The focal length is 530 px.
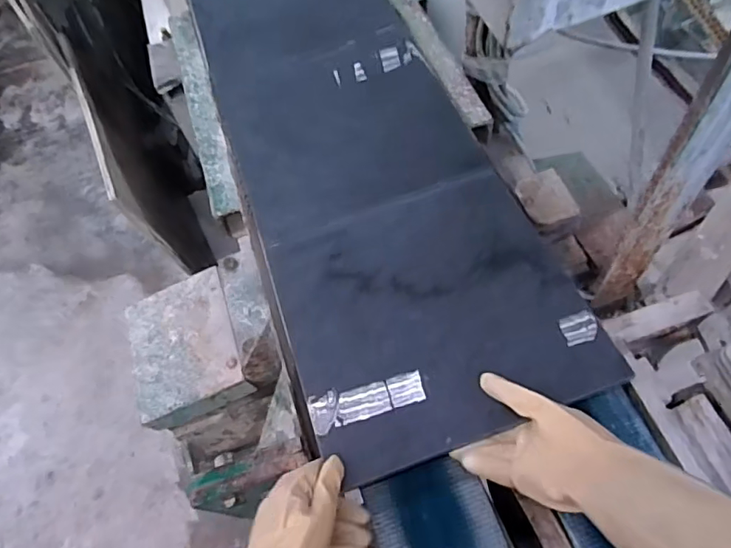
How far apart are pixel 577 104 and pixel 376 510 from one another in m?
1.478

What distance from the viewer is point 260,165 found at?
0.717 metres

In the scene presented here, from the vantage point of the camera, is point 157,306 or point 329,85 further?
point 157,306

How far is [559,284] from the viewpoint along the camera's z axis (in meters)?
0.557

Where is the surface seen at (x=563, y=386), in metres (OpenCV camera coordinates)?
(0.183, 0.104, 0.493)

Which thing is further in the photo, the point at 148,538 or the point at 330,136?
the point at 148,538

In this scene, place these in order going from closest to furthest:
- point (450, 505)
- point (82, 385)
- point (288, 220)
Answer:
point (450, 505) → point (288, 220) → point (82, 385)

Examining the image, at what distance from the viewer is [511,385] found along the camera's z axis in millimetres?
493

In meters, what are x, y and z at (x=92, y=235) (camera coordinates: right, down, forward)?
(-0.854, -0.119, 1.666)

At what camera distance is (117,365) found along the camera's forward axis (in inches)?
58.88

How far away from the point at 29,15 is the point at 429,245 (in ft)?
3.367

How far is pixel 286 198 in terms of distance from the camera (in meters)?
0.682

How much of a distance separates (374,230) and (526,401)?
0.262m

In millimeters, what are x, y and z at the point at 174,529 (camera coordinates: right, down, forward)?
(-453, 607, 1262)

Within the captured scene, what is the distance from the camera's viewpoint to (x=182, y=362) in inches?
40.69

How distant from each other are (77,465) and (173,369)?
562mm

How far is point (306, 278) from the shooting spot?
61.0 centimetres

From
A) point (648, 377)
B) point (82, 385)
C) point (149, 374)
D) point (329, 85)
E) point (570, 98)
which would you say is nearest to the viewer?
point (648, 377)

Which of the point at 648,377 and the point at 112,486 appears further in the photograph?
the point at 112,486

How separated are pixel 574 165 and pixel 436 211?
64.9 cm

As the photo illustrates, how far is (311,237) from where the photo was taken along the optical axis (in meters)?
0.647

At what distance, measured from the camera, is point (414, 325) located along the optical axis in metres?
0.554

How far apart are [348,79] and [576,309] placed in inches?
18.04
